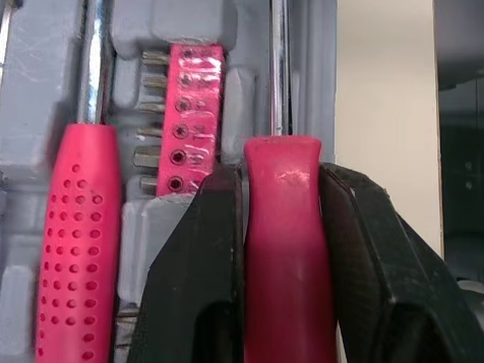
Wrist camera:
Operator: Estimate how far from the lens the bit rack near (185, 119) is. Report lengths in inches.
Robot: 4.8 inches
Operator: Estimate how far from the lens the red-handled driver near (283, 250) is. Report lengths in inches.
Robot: 3.2 inches
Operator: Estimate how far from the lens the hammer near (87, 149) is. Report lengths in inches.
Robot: 4.7 inches
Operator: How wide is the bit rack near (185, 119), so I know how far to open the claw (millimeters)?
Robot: 17 millimeters
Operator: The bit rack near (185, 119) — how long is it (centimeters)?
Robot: 4.6 centimeters
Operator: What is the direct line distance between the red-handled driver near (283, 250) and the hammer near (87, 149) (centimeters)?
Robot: 6.9 centimeters
